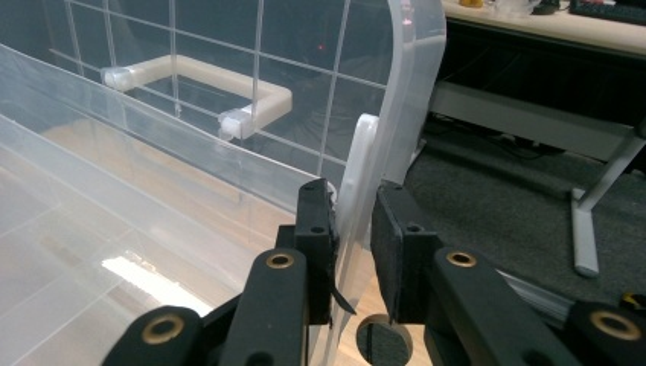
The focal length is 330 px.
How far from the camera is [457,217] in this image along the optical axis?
52.39 inches

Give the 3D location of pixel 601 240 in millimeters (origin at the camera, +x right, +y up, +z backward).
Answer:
(1088, -224, -1283)

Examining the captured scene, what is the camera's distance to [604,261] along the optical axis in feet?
3.945

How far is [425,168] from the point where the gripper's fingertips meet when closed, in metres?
1.530

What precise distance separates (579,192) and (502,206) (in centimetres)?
37.1

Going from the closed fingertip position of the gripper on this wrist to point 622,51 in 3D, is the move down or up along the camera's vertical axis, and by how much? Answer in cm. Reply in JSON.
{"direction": "up", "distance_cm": 27.9}

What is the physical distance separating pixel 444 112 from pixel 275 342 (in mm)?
1574

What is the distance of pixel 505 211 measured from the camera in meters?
1.372

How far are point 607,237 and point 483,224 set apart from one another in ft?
1.597

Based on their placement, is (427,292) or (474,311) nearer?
(474,311)

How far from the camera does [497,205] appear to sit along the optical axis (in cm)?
139.6

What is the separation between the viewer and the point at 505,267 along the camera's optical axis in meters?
1.154

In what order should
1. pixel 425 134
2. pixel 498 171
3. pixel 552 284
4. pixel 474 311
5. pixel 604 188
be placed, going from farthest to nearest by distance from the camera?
pixel 425 134, pixel 498 171, pixel 604 188, pixel 552 284, pixel 474 311

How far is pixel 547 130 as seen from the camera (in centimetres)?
131.5

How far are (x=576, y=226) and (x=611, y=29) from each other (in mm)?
789

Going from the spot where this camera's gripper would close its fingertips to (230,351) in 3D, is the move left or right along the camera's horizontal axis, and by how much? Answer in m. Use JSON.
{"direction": "left", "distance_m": 0.022}

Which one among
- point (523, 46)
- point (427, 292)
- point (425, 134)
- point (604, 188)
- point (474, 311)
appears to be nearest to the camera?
point (474, 311)

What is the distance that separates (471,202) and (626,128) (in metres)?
0.581

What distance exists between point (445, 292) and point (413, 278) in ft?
0.045

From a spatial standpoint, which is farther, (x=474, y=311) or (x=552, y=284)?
(x=552, y=284)

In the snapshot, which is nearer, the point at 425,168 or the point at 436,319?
the point at 436,319

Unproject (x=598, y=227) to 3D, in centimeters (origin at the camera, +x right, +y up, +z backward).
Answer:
(111.5, -18.3, -132.9)

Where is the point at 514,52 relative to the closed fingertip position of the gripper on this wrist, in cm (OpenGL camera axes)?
(44.6, 31.6, -66.8)

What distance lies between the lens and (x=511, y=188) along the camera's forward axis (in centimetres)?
149.0

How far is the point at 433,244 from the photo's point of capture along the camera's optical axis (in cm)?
7.7

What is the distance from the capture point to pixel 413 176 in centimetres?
151.1

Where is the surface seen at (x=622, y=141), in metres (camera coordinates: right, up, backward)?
(1.097, 0.153, -1.203)
